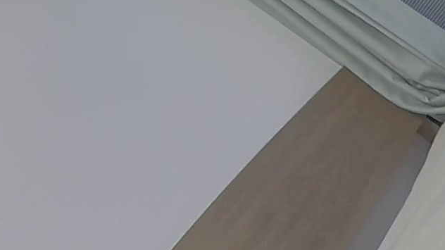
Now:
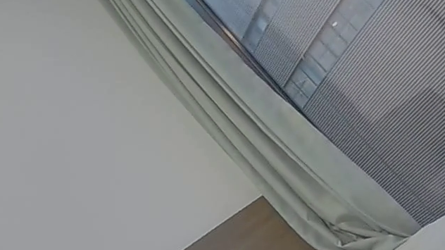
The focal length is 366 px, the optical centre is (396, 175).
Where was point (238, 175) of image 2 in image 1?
[314, 53]
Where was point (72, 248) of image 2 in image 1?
[178, 146]
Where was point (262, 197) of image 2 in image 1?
[344, 68]
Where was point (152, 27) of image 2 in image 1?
out of view
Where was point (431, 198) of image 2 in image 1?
out of view
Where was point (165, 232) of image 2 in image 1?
[261, 114]
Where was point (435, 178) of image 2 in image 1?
out of view
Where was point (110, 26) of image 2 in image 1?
out of view
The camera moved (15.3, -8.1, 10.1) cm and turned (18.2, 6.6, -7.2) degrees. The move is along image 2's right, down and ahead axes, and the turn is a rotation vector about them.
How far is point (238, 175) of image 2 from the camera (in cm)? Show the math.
Same point in image 1: (314, 53)
Lens distortion: too large to triangulate
Depth by eye ≈ 135.4 cm
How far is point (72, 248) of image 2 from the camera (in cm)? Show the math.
Same point in image 1: (178, 146)
Lens distortion: too large to triangulate
Depth by eye ≈ 85.5 cm
